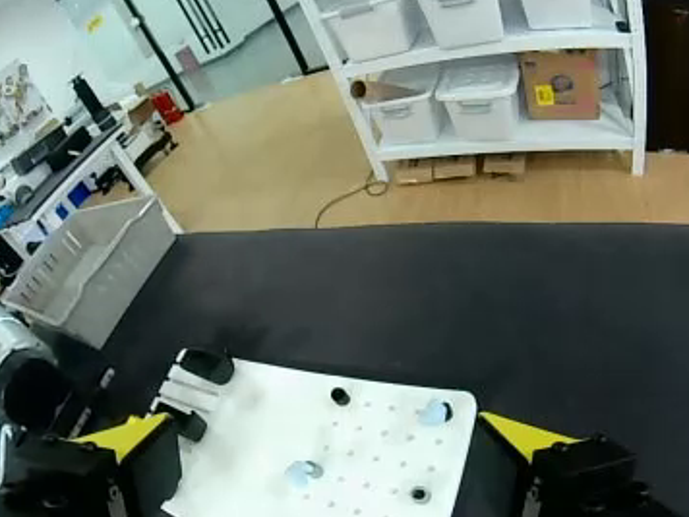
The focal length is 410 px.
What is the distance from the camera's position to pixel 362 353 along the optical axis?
13.03 inches

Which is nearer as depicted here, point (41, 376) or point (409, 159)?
point (41, 376)

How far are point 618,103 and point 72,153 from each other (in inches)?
102.94

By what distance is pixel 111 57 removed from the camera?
12.606 feet

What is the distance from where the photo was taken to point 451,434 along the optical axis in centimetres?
24.8

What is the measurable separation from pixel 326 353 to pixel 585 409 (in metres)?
0.214

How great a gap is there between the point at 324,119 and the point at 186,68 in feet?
7.551

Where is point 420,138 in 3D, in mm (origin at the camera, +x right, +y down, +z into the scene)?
(323, -510, 1666)

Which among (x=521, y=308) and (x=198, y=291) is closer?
(x=521, y=308)

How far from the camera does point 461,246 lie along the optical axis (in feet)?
1.224

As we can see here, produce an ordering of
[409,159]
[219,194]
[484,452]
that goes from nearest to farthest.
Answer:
[484,452], [409,159], [219,194]

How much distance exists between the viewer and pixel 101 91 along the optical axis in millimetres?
4046

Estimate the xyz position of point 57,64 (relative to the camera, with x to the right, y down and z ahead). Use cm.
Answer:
(-324.7, -226.4, 343.4)

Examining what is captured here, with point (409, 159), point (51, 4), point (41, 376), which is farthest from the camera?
point (51, 4)

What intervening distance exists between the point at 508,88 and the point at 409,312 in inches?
51.53

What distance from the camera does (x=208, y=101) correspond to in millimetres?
4182

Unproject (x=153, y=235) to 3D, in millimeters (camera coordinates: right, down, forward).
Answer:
(-281, -37, 560)

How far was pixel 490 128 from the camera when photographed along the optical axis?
4.816 feet

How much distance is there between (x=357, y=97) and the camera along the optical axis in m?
1.535

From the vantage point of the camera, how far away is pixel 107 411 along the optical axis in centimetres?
38.9

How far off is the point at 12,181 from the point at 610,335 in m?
2.523

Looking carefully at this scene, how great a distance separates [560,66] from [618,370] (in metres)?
1.451
